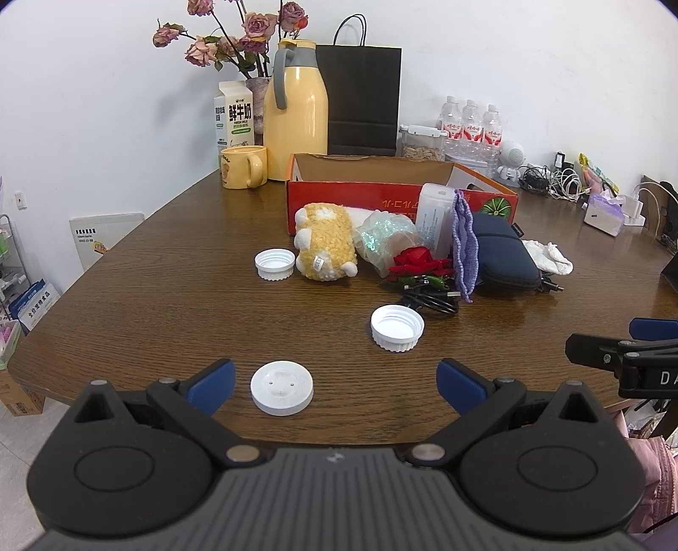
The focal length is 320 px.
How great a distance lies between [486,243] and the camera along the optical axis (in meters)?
0.31

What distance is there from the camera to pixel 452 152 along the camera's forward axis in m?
0.77

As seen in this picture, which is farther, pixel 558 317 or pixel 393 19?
pixel 393 19

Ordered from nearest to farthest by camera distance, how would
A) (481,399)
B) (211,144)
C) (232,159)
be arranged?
(481,399)
(232,159)
(211,144)

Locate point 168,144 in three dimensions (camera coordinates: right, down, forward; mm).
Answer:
(-520, -429, 814)

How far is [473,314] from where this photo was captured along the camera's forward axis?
273mm

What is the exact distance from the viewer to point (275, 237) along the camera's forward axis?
1.301 ft

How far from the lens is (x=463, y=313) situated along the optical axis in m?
0.27

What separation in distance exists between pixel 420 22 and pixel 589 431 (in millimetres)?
948

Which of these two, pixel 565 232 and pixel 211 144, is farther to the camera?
pixel 211 144

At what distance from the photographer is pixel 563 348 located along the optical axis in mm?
231

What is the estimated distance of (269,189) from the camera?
0.59 metres

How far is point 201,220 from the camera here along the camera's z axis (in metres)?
0.45

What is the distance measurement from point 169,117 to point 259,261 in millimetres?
793

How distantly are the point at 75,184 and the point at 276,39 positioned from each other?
904mm

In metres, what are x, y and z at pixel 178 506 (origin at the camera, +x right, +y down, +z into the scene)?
(-0.027, 0.039, 0.040)

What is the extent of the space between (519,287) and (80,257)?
147.5cm

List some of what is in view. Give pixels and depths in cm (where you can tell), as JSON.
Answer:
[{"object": "wooden table", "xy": [170, 297], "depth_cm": 28.0}, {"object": "red cardboard box", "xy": [382, 199], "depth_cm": 37.7}, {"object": "yellow plush toy", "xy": [326, 242], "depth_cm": 28.0}, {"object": "coiled black cable", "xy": [428, 301]}]
